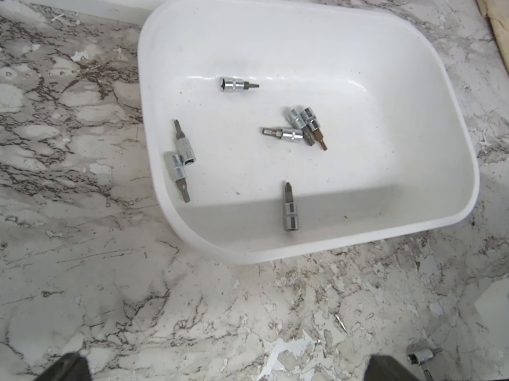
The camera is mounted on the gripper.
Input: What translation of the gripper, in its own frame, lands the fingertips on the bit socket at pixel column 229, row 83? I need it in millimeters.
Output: 3 to the right; 59 up; 198 forward
